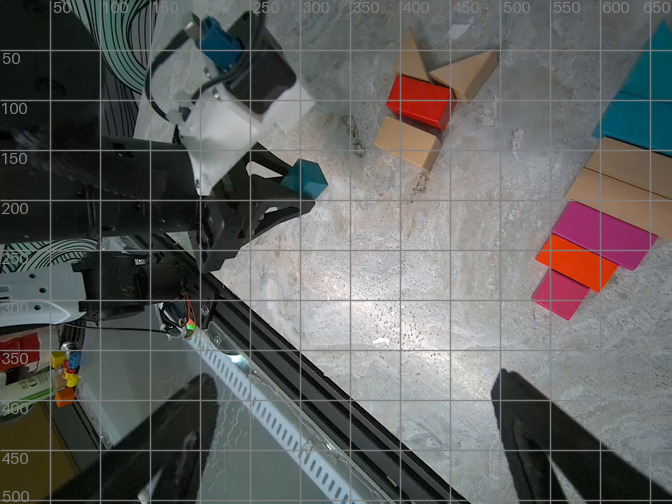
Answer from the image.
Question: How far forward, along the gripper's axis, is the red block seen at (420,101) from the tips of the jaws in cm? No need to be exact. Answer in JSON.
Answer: {"result_cm": 25}

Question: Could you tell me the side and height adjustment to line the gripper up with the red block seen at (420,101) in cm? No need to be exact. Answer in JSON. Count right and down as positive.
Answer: {"right_cm": 7, "down_cm": -8}

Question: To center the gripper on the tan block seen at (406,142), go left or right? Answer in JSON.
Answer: {"result": "right"}

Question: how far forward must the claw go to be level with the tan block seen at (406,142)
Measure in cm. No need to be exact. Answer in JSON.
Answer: {"result_cm": 23}

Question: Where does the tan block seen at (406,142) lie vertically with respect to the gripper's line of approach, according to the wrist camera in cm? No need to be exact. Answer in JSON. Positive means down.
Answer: {"down_cm": -5}

